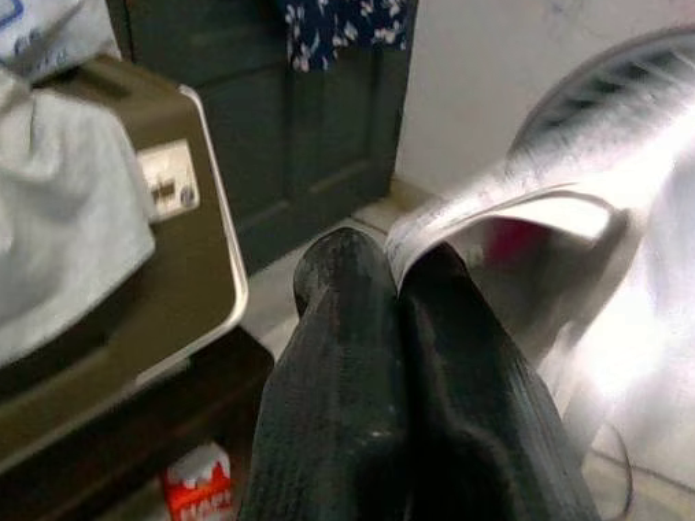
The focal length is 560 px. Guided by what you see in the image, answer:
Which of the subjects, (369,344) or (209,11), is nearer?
(369,344)

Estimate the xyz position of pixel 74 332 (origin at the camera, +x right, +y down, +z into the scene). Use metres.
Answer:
(-0.193, 0.051, 0.391)

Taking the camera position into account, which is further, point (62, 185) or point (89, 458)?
point (89, 458)

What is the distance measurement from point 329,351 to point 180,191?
39.7 centimetres

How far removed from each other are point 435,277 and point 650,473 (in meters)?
1.09

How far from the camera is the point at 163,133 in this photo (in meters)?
0.42

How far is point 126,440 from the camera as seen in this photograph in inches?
19.86

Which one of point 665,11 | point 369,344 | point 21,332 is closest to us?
point 369,344

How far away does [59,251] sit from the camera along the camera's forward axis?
13.37 inches

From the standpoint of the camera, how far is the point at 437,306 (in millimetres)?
71

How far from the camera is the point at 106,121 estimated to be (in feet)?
1.24

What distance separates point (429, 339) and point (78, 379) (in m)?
0.41

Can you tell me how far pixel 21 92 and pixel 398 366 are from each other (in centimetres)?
36.6

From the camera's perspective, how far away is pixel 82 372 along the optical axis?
1.336ft

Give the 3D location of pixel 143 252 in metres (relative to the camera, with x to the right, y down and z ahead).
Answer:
(-0.137, -0.005, 0.370)

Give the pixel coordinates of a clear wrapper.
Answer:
(616, 279)

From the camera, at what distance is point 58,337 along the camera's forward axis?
0.38 metres

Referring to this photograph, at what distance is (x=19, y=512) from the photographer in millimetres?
443
